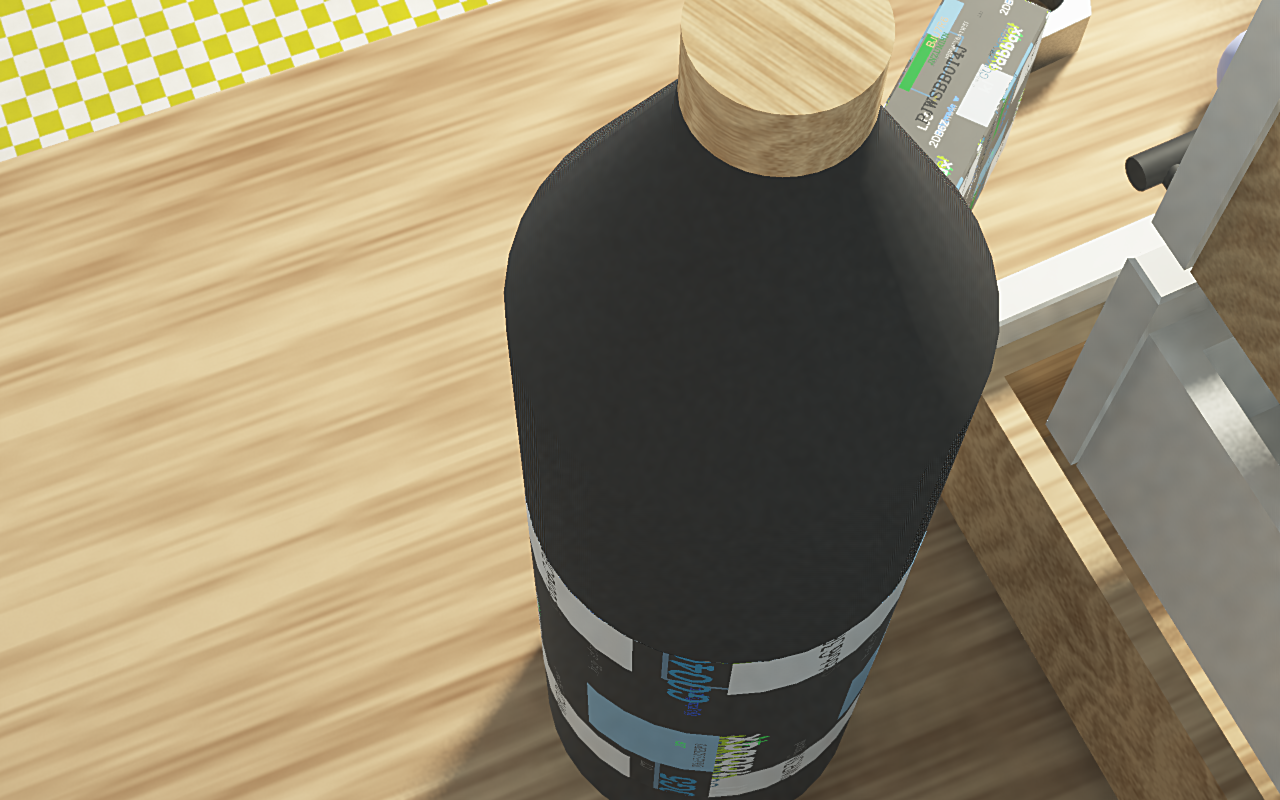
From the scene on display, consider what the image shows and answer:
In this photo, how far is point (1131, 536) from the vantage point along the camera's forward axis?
442mm

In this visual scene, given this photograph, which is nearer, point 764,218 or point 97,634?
point 764,218

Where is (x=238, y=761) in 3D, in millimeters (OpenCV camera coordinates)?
(-113, 102, 534)

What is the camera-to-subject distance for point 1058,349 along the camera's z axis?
0.502 meters

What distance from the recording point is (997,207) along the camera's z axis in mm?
614

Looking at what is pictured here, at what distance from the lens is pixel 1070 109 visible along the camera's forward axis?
631 mm

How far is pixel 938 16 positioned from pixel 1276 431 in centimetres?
16.9

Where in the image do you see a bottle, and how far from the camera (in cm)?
(738, 399), 30.1 cm

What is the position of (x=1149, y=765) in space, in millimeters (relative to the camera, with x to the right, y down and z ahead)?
(132, 95, 489)

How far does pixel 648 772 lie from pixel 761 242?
0.229m

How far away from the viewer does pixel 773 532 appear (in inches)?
12.61

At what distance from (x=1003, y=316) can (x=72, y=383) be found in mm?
286

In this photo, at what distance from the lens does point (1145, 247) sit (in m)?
0.498

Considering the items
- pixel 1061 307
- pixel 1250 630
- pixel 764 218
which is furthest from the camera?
pixel 1061 307

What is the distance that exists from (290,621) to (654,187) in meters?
0.298

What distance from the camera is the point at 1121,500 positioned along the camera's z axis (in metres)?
0.440

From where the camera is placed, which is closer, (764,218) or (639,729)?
(764,218)

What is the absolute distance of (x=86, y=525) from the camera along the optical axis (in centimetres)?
56.3
